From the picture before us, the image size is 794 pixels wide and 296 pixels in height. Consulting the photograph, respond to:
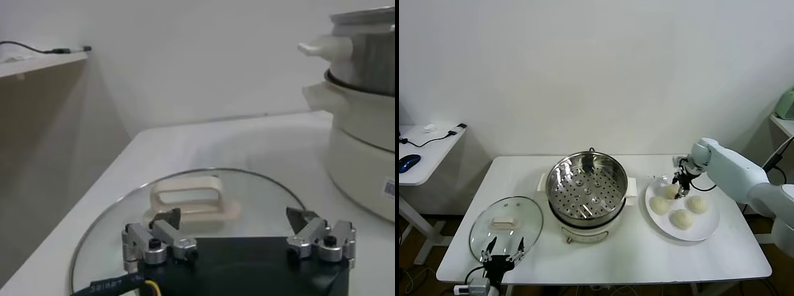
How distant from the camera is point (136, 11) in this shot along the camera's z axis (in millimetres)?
621

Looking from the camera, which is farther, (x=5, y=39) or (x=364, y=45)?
(x=5, y=39)

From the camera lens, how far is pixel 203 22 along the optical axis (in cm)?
61.0

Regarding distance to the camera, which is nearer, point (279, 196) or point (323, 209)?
point (323, 209)

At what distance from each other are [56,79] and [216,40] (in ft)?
1.380

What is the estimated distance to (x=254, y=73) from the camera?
640mm

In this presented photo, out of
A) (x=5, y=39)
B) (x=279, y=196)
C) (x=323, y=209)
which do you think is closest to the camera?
(x=323, y=209)

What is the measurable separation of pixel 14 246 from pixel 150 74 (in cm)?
81.3

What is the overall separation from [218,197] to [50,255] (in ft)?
0.742

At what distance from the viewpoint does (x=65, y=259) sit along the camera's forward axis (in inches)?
13.04

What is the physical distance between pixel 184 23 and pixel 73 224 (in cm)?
47.7

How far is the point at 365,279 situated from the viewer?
0.757 feet

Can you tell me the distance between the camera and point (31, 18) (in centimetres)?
66.1

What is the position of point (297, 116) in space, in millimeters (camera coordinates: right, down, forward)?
(248, -76, 636)

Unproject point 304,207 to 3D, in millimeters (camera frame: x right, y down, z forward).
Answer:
(136, 76, 325)

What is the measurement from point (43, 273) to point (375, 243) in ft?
1.221

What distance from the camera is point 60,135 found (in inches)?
30.58

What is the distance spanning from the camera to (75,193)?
85.4 centimetres

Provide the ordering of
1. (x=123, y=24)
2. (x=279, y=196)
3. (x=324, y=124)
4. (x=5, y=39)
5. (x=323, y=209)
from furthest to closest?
1. (x=5, y=39)
2. (x=123, y=24)
3. (x=324, y=124)
4. (x=279, y=196)
5. (x=323, y=209)

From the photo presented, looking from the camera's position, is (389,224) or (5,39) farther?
(5,39)

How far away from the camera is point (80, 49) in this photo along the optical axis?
646mm

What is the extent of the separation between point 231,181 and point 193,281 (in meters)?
0.291

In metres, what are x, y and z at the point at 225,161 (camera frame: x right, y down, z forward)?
(0.053, 0.025, 0.490)
